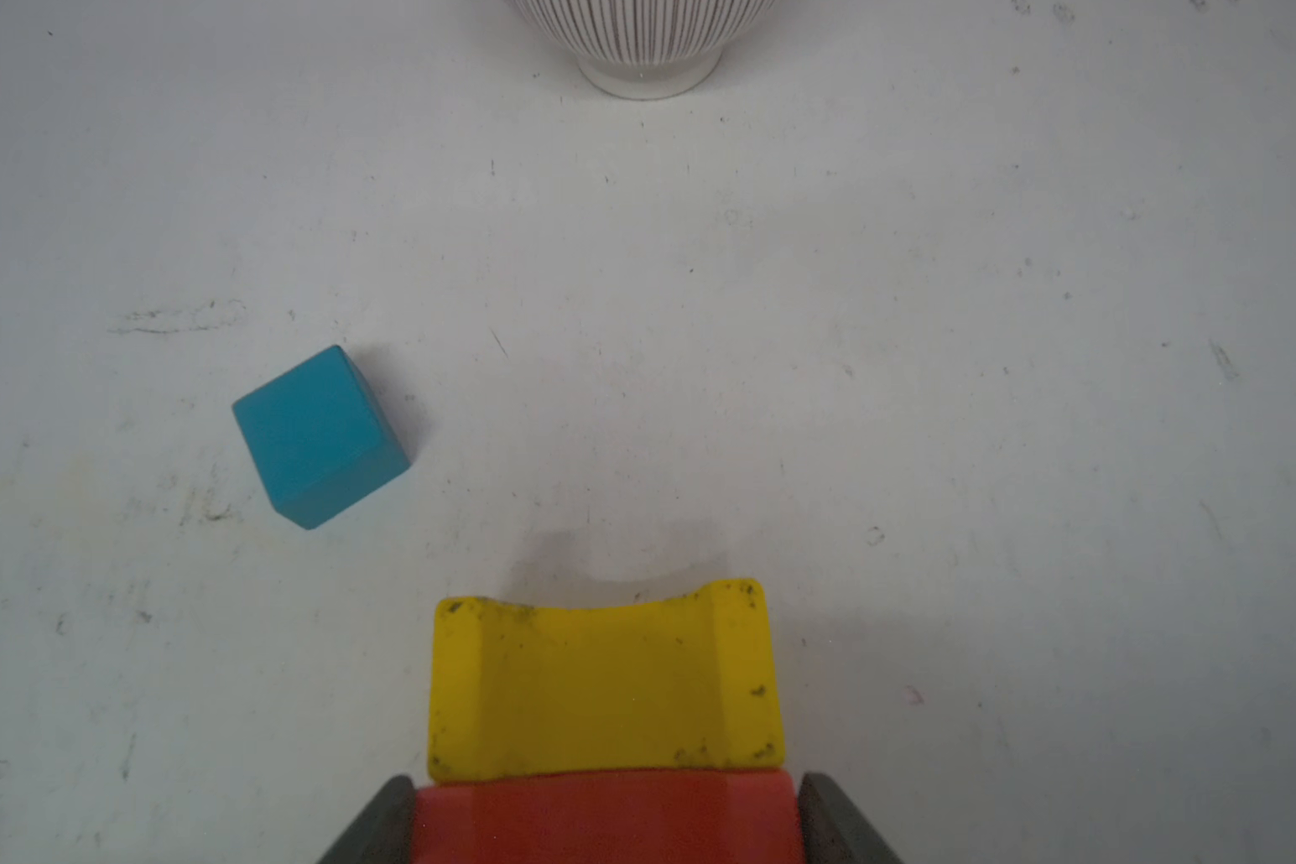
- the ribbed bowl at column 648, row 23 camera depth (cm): 13.1
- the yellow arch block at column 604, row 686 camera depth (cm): 9.9
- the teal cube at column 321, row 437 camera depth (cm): 12.8
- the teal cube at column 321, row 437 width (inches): 1.2
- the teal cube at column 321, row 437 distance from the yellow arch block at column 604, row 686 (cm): 8.4
